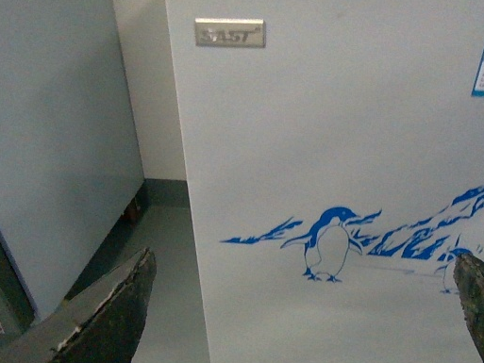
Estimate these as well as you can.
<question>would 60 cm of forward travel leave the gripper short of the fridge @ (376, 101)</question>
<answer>no</answer>
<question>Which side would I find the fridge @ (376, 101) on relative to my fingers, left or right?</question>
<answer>right</answer>
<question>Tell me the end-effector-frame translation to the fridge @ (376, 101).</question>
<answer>10.2 cm right, 5.2 cm down, 30.5 cm forward</answer>
